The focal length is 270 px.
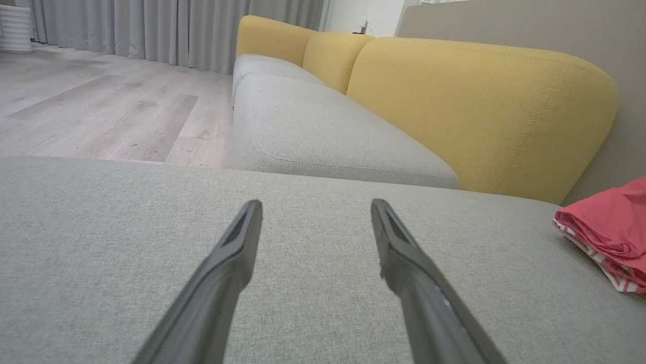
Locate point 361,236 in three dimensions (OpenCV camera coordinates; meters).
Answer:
(0.039, 0.056, 0.277)

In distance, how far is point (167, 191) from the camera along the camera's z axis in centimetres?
28.5

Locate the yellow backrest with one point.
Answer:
(478, 109)

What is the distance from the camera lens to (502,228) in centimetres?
37.2

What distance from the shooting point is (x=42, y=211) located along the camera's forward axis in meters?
0.22

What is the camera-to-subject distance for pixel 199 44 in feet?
10.02

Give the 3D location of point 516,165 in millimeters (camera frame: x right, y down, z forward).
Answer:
(474, -41, 672)

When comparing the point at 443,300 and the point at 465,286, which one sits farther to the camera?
the point at 465,286

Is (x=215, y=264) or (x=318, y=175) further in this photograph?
(x=318, y=175)

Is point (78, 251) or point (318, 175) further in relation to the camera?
point (318, 175)

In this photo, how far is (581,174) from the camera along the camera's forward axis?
742mm

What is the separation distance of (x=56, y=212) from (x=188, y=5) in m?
3.48

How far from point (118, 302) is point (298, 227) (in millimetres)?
154

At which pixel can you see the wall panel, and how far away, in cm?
[518, 18], 99.2 cm

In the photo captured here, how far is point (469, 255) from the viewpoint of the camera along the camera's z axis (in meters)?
0.29

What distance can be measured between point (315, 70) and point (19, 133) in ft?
5.85

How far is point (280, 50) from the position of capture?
2.54 m

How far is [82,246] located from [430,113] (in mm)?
950

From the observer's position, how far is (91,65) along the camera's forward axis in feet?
7.30
